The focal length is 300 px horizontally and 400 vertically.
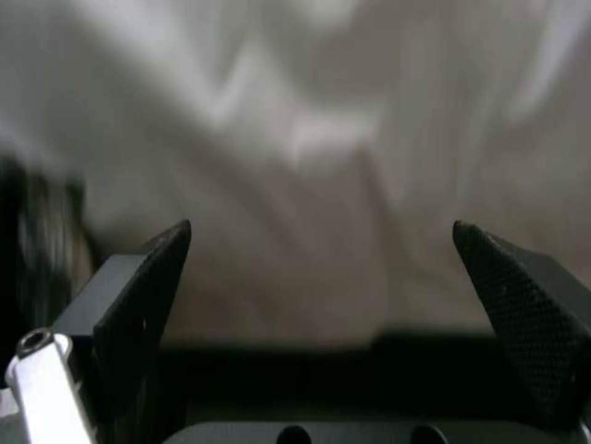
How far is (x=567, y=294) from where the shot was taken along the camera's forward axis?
76 millimetres

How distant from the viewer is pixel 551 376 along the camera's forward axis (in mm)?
75

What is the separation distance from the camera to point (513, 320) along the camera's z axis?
0.09 m

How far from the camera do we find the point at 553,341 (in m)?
0.07

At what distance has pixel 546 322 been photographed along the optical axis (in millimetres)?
76

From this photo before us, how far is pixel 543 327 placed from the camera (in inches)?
3.04

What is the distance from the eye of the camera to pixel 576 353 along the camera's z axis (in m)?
0.07
